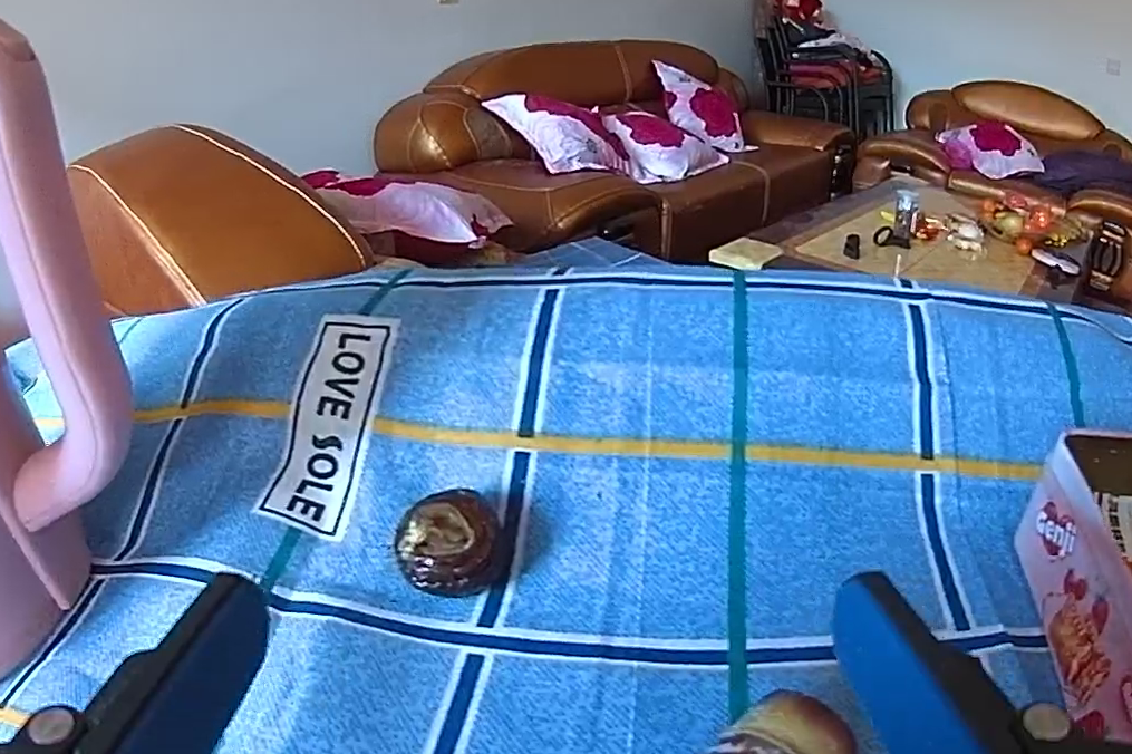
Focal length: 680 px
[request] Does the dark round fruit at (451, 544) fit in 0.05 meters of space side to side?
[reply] Yes
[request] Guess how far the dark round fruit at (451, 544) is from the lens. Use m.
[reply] 0.211
